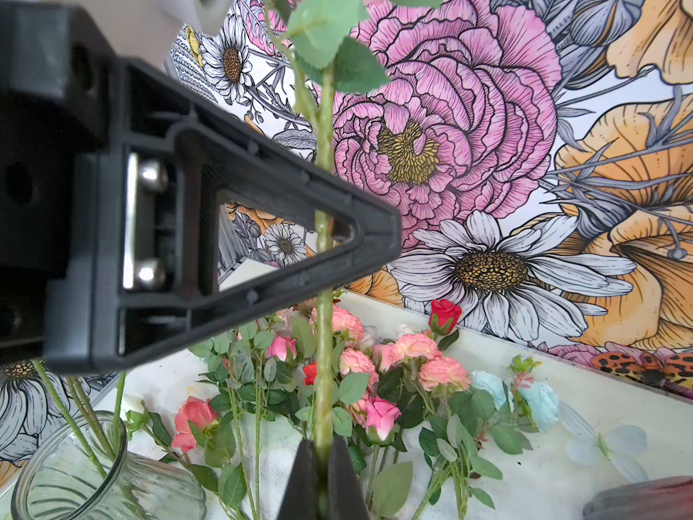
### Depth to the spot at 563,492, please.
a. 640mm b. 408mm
b

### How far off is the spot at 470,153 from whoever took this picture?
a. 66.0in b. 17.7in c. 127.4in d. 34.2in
b

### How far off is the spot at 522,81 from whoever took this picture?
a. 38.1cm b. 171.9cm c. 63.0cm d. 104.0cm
a

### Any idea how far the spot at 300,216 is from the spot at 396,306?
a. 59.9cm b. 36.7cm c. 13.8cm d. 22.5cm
a

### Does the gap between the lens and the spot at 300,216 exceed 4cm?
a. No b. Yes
b

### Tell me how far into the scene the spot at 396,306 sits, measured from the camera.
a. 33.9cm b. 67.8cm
b

